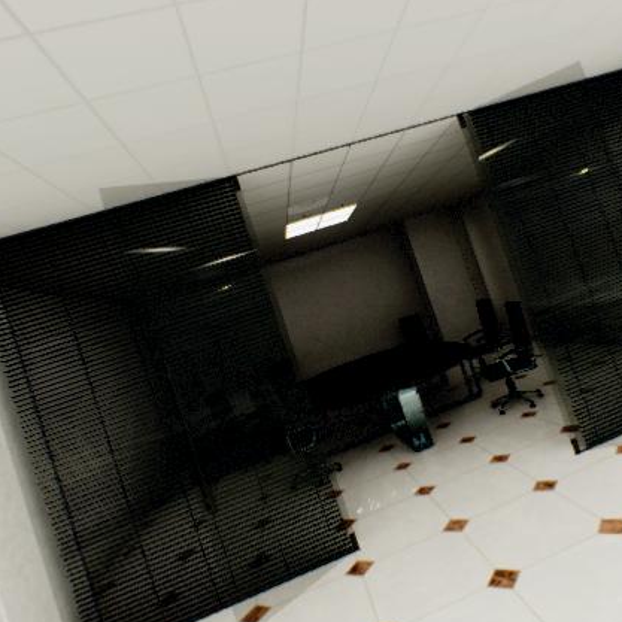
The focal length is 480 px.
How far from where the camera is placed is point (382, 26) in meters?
2.22

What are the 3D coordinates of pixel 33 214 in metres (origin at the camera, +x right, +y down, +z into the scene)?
(-1.81, -0.66, 3.31)

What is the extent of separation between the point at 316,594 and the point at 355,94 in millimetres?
3284

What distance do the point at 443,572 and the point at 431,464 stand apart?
1.77 meters

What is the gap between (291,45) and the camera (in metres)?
2.17

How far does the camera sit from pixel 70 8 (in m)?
1.61

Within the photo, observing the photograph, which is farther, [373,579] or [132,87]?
[373,579]

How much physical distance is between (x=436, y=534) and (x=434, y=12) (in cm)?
333

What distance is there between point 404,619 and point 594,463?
1.94 metres

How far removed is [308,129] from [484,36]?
1.24 metres

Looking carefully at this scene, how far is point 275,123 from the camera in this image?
9.76 feet

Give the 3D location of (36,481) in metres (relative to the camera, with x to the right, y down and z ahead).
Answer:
(-1.97, 1.22, 3.77)

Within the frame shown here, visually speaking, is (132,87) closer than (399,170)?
Yes

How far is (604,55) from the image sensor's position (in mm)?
3498

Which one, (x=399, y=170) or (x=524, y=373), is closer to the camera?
(x=399, y=170)

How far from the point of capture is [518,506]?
3.41 meters

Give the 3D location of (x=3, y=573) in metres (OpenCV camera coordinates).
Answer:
(-1.81, 1.55, 3.15)

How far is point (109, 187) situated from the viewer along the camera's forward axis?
323cm

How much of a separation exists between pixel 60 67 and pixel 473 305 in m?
8.73

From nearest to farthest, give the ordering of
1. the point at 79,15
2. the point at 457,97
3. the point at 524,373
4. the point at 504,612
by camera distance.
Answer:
the point at 79,15 → the point at 504,612 → the point at 457,97 → the point at 524,373

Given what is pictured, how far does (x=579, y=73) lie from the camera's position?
374 cm

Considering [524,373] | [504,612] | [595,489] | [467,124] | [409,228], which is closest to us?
[504,612]

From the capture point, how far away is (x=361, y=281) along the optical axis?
9723 millimetres
